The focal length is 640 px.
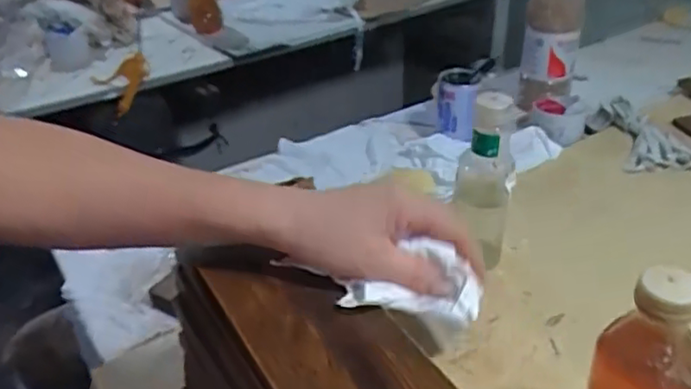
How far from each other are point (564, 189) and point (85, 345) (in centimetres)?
66.7

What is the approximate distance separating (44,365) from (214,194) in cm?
125.4

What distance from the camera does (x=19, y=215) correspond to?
1.330 ft

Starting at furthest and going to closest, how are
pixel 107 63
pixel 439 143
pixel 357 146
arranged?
pixel 107 63, pixel 357 146, pixel 439 143

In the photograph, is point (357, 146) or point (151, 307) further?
point (357, 146)

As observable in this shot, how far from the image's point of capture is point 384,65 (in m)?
2.196

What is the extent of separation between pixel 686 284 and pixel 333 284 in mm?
226

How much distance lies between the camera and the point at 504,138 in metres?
0.654

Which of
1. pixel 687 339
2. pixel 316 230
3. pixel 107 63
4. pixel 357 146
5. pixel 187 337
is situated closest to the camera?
pixel 316 230

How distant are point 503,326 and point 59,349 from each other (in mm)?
1144

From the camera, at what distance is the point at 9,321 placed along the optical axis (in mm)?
1899

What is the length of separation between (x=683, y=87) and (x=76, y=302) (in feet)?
3.169

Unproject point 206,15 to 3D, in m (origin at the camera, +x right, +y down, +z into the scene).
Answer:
(-0.298, -0.386, 1.371)

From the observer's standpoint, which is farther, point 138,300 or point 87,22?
point 87,22

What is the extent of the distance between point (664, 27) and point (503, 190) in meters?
0.798

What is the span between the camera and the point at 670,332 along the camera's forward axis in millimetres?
415

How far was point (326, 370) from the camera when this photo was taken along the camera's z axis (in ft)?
1.184

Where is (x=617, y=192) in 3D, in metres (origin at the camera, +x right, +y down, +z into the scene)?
(0.380, -0.003, 0.893)

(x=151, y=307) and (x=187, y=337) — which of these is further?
(x=151, y=307)

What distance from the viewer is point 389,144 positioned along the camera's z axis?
1081mm

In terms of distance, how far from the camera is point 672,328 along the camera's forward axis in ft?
1.357

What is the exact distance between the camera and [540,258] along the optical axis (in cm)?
78.0

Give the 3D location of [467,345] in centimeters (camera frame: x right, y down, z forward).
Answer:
(12.5, 15.4, 65.0)
